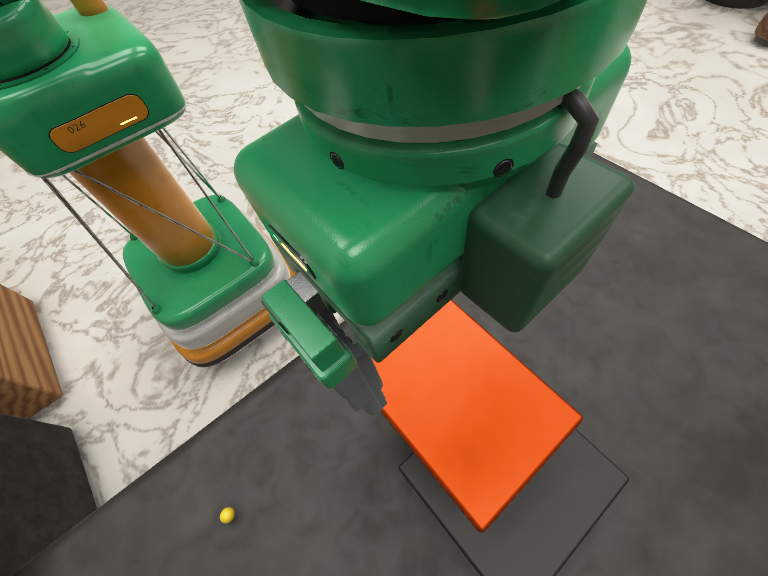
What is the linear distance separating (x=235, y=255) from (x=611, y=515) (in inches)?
41.03

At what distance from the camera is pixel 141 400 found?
116.8 centimetres

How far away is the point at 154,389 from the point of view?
118.4cm

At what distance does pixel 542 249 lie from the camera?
69mm

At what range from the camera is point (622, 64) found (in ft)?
0.28

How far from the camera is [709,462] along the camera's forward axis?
33.1cm

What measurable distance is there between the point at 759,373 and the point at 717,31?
9.095 feet

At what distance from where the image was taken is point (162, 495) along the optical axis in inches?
13.82

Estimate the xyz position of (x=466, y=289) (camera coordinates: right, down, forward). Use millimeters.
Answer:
(23, 0, 100)

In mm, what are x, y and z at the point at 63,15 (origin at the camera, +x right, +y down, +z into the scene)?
(-609, -518, 671)

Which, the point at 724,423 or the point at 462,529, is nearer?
the point at 462,529

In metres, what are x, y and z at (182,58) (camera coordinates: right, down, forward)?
(-1.349, -1.536, 2.362)

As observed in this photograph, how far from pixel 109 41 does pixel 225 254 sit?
572 mm

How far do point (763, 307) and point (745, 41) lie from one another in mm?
2635

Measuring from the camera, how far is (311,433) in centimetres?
37.1

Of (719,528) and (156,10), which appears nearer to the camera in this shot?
(719,528)

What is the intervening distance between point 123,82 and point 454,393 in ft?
2.41

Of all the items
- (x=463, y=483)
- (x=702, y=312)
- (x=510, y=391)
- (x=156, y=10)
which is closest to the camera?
(x=463, y=483)

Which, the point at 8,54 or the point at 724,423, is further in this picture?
the point at 8,54

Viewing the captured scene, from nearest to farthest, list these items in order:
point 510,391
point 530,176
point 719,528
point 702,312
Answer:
point 530,176, point 510,391, point 719,528, point 702,312

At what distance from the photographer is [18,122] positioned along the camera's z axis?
1.798 feet

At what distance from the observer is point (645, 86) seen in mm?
1832

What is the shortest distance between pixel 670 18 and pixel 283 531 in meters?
3.21
